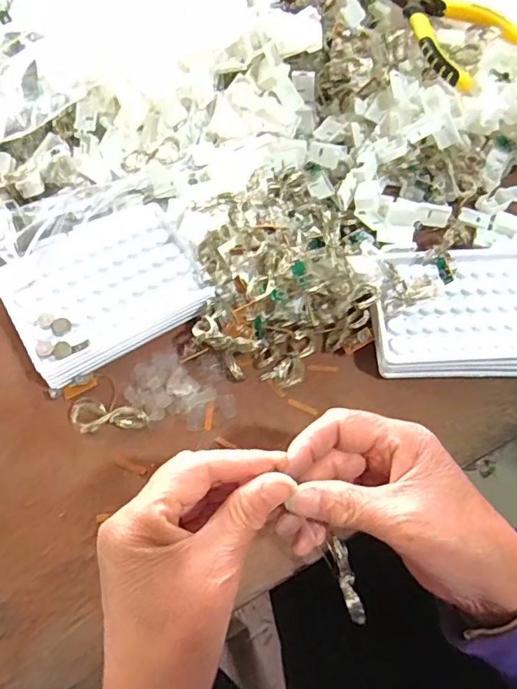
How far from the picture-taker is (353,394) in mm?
371

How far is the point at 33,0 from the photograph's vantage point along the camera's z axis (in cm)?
47.8

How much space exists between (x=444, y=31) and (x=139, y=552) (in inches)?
20.65

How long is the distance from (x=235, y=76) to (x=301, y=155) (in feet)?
0.295

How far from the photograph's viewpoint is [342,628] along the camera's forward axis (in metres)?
0.484

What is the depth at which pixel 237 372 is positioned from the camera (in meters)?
0.362

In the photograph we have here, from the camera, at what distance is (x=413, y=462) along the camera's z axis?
0.827 ft

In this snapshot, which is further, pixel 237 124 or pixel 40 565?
pixel 237 124

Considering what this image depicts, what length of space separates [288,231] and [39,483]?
23.4 centimetres

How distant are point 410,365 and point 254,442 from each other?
118mm

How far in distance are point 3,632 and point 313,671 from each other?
30.0 cm

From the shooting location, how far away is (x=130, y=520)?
8.66 inches

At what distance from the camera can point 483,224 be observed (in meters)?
0.446

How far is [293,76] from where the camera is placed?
0.437 m

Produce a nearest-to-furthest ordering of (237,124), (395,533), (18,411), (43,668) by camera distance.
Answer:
(395,533)
(43,668)
(18,411)
(237,124)

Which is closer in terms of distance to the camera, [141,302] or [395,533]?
[395,533]

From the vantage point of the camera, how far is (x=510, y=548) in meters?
0.240

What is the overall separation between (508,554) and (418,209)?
11.00 inches

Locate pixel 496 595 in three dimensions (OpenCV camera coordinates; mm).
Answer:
(107, 113, 235)

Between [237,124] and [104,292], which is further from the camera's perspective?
[237,124]

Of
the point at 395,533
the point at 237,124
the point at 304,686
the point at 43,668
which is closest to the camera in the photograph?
the point at 395,533

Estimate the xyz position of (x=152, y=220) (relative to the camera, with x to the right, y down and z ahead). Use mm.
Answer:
(-82, -97, 405)

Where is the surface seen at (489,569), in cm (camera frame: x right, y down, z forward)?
(10.4, 10.1, 23.3)
